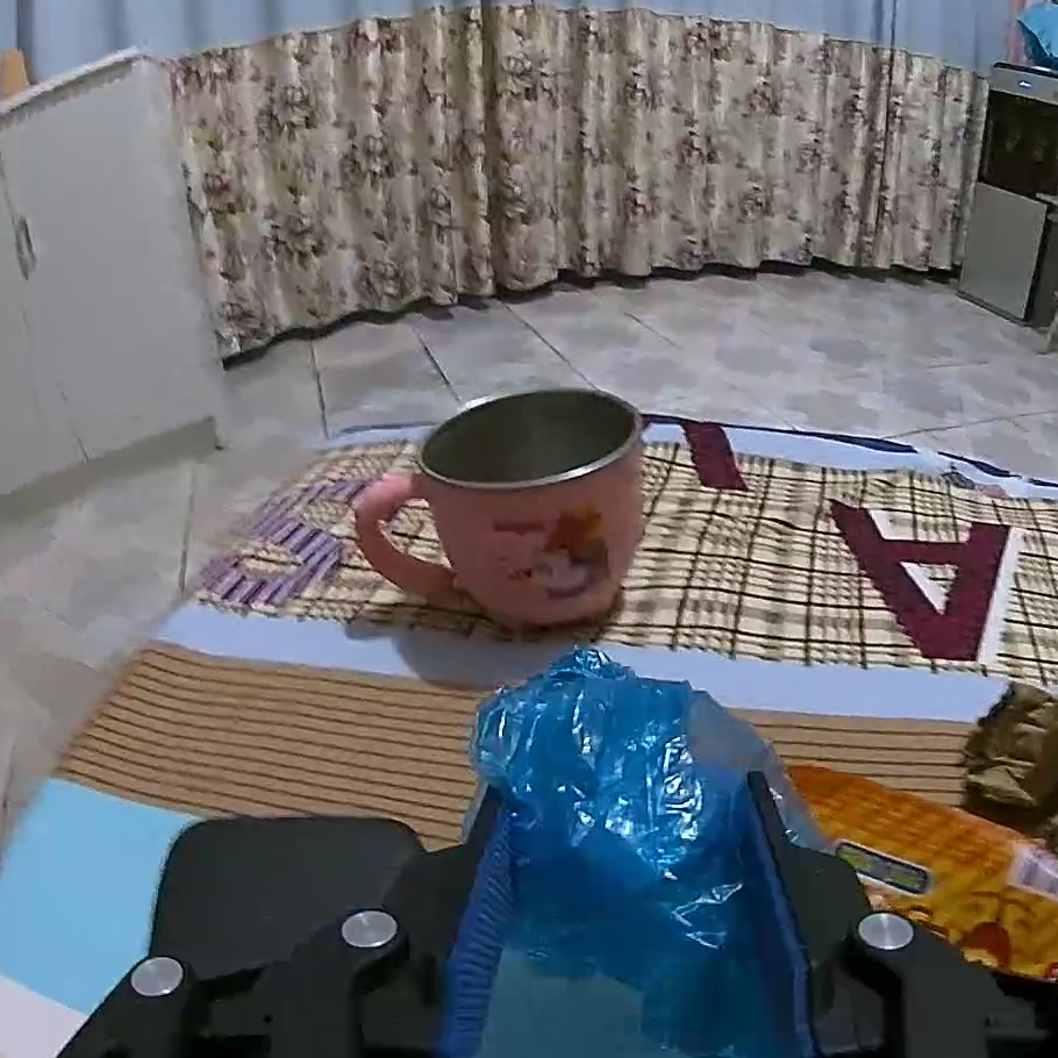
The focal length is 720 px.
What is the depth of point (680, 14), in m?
1.64
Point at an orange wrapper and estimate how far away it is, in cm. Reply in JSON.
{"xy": [970, 879], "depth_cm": 17.0}
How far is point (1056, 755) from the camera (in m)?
0.19
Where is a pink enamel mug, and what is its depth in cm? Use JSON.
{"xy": [530, 486], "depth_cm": 21.5}
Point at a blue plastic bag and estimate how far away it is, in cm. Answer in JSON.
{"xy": [621, 774], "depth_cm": 10.8}
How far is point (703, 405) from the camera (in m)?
1.51
